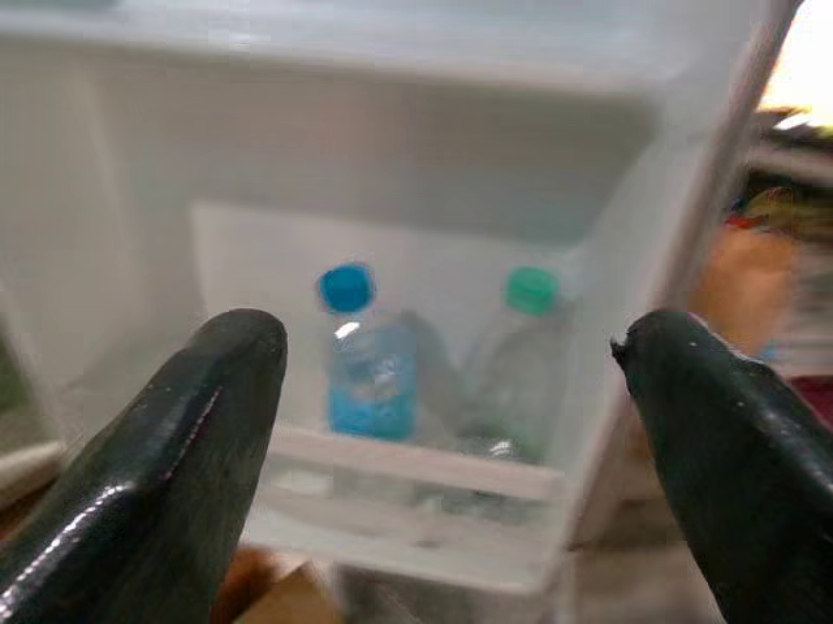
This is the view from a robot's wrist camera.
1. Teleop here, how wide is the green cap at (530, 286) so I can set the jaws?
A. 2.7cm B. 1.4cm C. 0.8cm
A. 2.7cm
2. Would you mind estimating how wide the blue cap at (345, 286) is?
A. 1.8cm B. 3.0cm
B. 3.0cm
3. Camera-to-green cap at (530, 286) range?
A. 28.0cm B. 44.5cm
A. 28.0cm
